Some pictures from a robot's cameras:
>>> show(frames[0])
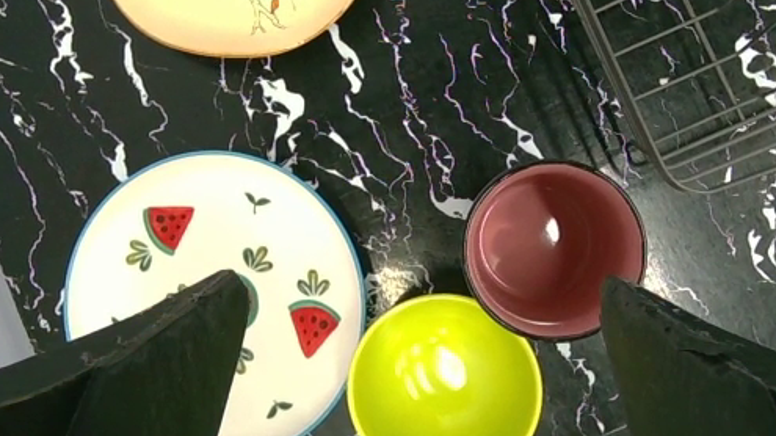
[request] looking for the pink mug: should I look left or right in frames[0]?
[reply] Right
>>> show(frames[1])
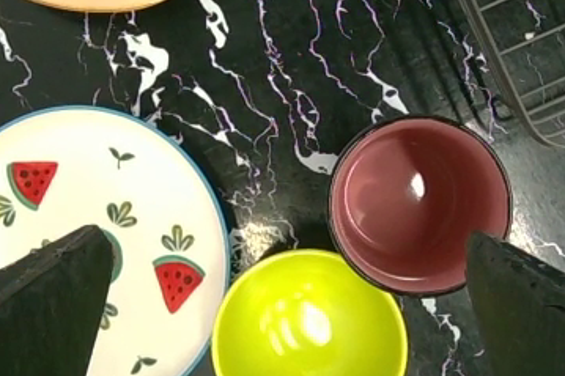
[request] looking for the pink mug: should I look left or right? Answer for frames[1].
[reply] Right
